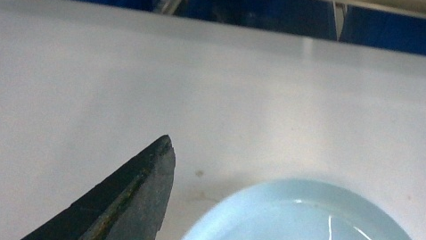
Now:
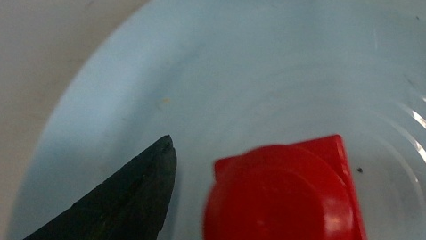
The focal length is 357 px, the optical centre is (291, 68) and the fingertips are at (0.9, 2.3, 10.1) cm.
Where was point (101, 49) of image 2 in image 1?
[195, 225]
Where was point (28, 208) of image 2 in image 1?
out of view
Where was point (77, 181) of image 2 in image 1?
out of view
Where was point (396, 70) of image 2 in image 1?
out of view
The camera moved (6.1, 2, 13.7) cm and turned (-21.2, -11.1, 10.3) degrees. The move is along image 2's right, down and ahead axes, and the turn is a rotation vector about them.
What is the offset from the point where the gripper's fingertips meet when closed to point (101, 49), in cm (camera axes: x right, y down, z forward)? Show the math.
In image 1: (195, 225)
Lens distortion: small
With the camera's turn undone = (195, 225) rotated by (21.2, 11.1, -10.3) degrees = (287, 89)
Shift in x = 287 - 101 = 186 px
Pixels from centre = 287 - 291 = -4 px
Depth = (focal length * move right - pixels from centre * move ahead) / shift = (357 * 6.1 - (-4) * 13.7) / 186 = (2177.7 - (-54.8)) / 186 = 2232.5 / 186 = 12.0 cm
Right of the camera = (x - centre x) * depth / focal length = (101 - 291) * 12.0 / 357 = -6.4 cm
Down from the camera = (y - centre y) * depth / focal length = (49 - 68) * 12.0 / 357 = -0.6 cm
From the fingertips = (right, down, depth) - fingertips = (-6.4, -0.6, 12.0) - (0.9, 2.3, 10.1) = (-7.3, -2.9, 1.9) cm
Between the fingers? no
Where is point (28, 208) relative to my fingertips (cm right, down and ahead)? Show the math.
In image 1: out of view, so can't triangulate
Depth: about 10.6 cm
Right of the camera = (x - centre x) * depth / focal length = (28 - 291) * 10.6 / 357 = -7.8 cm
Down from the camera = (y - centre y) * depth / focal length = (208 - 68) * 10.6 / 357 = 4.2 cm
From the fingertips = (right, down, depth) - fingertips = (-7.8, 4.2, 10.6) - (0.9, 2.3, 10.1) = (-8.7, 1.9, 0.5) cm
Between the fingers? no
